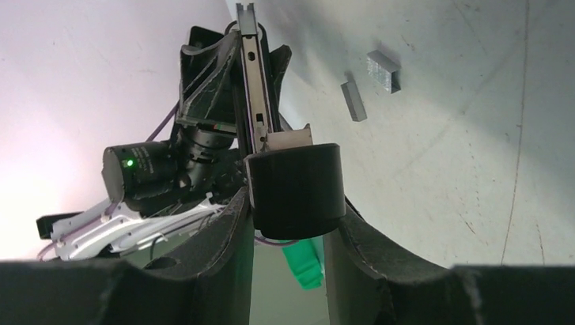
- greater camera distance (the spot at pixel (384, 125), the spot at pixel (512, 87)): spot at pixel (384, 125)
- greater camera distance (the spot at pixel (284, 118), the spot at pixel (380, 2)): spot at pixel (284, 118)
- greater camera distance (the spot at pixel (290, 247), the spot at pixel (565, 224)): spot at pixel (290, 247)
- measured depth of the spot at pixel (281, 154) (centimeters): 10.7
- spatial distance the spot at pixel (380, 2) to the spot at pixel (290, 247) (centimeters): 90.0
